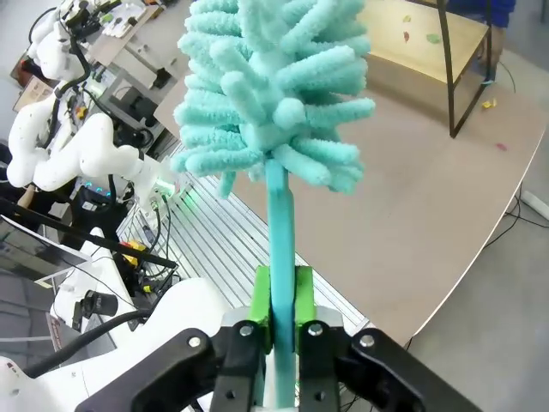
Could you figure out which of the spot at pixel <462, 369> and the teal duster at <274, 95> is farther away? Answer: spot at pixel <462, 369>
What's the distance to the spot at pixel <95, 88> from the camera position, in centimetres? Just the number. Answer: 201.7
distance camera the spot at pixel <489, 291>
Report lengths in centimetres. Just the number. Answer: 108.4
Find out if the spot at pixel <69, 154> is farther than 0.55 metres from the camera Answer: yep
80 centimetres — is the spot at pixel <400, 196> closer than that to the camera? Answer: yep
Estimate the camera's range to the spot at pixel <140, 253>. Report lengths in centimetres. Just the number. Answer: 75.5
